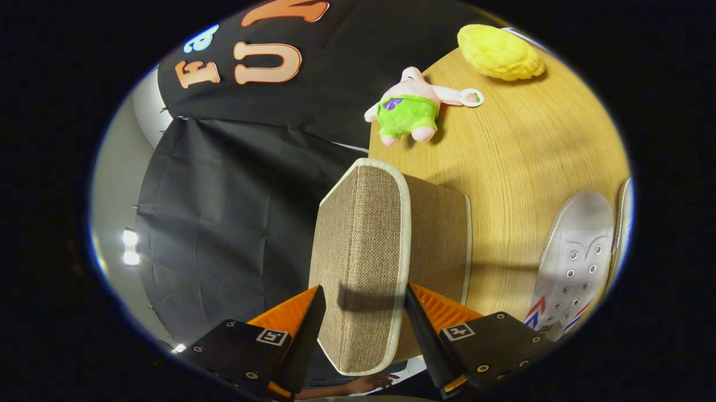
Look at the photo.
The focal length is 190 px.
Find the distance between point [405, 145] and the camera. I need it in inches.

around 17.9 in

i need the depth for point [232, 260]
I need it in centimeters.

around 74.3 cm

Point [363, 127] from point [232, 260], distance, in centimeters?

around 108.8 cm

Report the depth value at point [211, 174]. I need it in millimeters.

around 817 mm

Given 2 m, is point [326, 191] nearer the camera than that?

yes

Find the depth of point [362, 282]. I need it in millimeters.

around 134 mm

